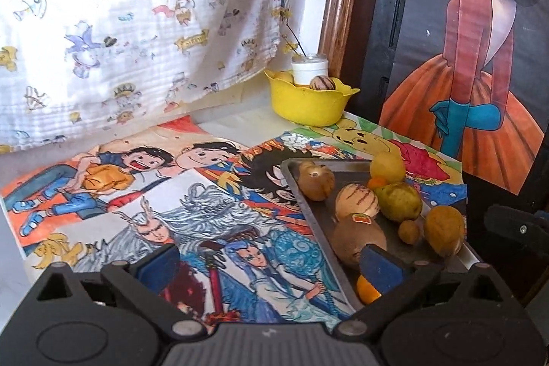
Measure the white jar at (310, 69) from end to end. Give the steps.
Actual span ≈ 7.7 cm
Opposite edges: (292, 71), (328, 68)
Apparent span = √((328 - 292)² + (71 - 68)²) = 36 px
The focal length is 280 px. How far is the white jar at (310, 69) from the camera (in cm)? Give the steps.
Distance from the camera = focal length · actual span / apparent span = 280 · 7.7 / 36 = 59.9 cm
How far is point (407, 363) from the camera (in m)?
0.04
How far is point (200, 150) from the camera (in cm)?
45.5
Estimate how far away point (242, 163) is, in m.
0.43
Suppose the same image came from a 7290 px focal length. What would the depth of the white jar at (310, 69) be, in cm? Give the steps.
Distance from the camera = focal length · actual span / apparent span = 7290 · 7.7 / 36 = 1559.2 cm
